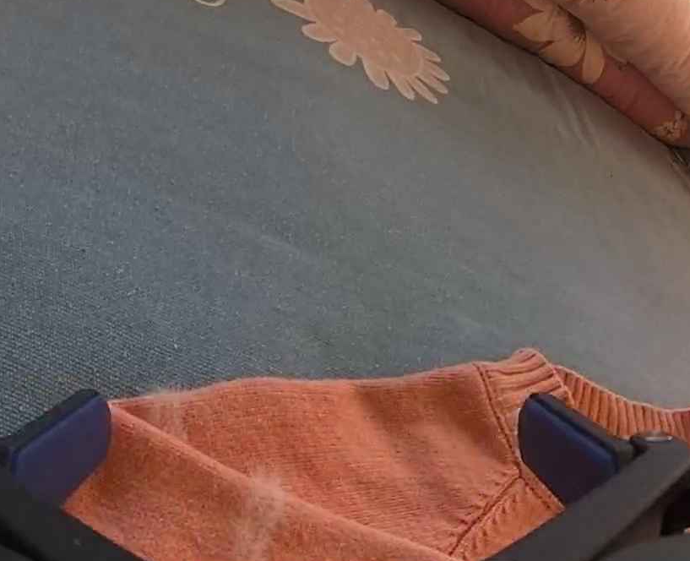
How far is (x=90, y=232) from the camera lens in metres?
0.212

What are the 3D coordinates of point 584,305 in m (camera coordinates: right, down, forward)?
(0.142, 0.016, 0.357)

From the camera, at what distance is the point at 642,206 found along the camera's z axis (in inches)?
20.33

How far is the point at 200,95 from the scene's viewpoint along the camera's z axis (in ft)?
0.963

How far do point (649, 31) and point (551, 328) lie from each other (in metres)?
0.429

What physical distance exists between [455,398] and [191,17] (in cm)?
25.4

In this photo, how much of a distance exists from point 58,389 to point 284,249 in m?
0.115

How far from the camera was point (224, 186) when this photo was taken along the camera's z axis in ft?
0.862

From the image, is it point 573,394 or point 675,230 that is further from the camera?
point 675,230

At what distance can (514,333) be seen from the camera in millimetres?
305

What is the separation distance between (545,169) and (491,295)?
0.181 meters

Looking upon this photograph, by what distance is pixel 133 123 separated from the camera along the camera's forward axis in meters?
0.257

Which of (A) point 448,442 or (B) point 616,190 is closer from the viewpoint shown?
(A) point 448,442

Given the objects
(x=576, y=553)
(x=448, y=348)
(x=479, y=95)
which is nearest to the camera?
(x=576, y=553)

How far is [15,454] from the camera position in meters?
0.093

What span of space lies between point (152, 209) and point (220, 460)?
0.343ft

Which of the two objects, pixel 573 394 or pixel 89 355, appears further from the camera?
pixel 573 394

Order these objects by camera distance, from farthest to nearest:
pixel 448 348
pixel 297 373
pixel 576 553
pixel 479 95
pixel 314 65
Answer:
pixel 479 95, pixel 314 65, pixel 448 348, pixel 297 373, pixel 576 553

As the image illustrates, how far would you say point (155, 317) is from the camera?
20.6 centimetres

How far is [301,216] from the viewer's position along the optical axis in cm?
27.6

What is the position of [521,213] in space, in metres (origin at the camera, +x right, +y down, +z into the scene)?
(0.112, -0.042, 0.386)

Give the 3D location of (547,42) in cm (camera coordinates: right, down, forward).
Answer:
(22.4, -25.7, 63.0)

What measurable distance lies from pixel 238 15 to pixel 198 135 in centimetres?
13.0
